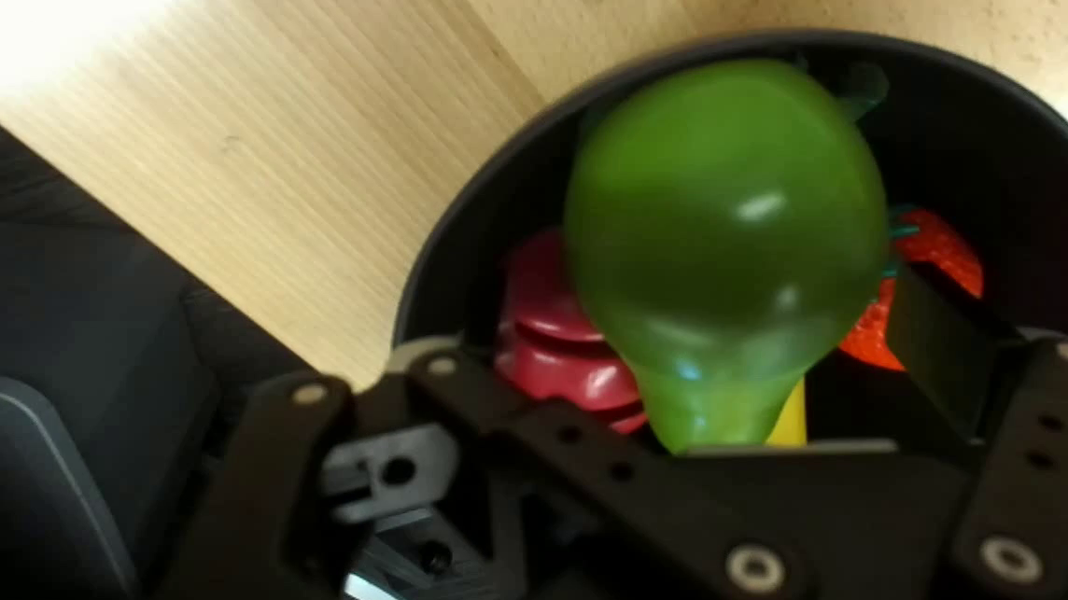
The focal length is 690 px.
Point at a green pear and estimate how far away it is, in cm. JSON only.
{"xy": [728, 203], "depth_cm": 11.7}
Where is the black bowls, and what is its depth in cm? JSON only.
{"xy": [1055, 214], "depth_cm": 14.9}
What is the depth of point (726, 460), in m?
0.092
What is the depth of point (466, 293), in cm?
16.7
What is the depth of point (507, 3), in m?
0.174
